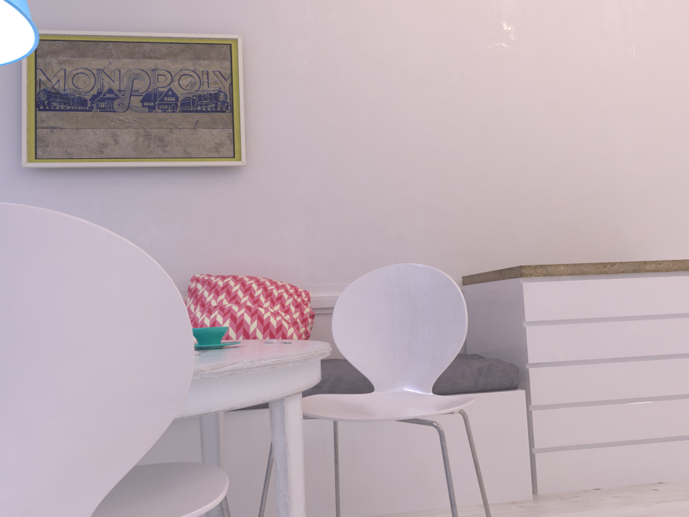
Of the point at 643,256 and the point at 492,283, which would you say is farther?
the point at 643,256

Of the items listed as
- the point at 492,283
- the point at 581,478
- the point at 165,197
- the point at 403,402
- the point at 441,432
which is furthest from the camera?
the point at 165,197

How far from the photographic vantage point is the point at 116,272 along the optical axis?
0.72m

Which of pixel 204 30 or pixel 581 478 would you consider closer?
pixel 581 478

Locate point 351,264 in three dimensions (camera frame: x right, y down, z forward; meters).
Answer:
(0.03, 0.03, 2.87)

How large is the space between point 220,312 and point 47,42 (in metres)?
1.50

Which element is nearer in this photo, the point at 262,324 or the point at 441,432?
the point at 441,432

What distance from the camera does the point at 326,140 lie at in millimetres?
2907

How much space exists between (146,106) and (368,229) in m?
1.17

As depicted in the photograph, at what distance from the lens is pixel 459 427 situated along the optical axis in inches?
83.2

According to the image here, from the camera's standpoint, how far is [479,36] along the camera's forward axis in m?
3.08

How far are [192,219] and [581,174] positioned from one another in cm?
198

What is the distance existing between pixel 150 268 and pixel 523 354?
1.81 meters

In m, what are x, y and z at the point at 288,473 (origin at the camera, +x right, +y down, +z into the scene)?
(-0.10, 0.39, 1.08)

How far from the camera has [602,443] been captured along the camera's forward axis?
2.26m

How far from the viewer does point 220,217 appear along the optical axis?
279 cm

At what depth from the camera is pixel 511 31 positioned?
10.2 ft

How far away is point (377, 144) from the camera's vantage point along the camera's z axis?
2944 mm

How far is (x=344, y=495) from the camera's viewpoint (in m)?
2.03

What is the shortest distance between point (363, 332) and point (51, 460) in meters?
1.26

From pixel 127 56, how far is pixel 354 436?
6.48 feet

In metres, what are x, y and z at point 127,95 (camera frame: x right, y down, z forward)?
(-0.99, -0.74, 2.72)

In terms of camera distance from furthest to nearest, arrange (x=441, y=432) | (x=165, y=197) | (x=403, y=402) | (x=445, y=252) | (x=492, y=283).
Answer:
(x=445, y=252) > (x=165, y=197) > (x=492, y=283) > (x=403, y=402) > (x=441, y=432)
